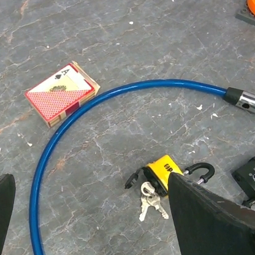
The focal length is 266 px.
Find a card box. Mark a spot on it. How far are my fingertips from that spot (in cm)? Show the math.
Where the fingertips would meet: pixel (90, 179), depth ≈ 14.9 cm
Card box: pixel (61, 93), depth ≈ 40.5 cm
Ahead = object depth - fingertip depth = 40.5 - 14.9 = 25.6 cm
Right of the fingertips ≈ -4.7 cm
Down from the fingertips ≈ -9.8 cm
Straight-line distance = sqrt(ahead^2 + right^2 + down^2) = sqrt(25.6^2 + (-4.7)^2 + (-9.8)^2) = 27.8 cm
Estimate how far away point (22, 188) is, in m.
0.375
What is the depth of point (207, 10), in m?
0.488
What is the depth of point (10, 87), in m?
0.438
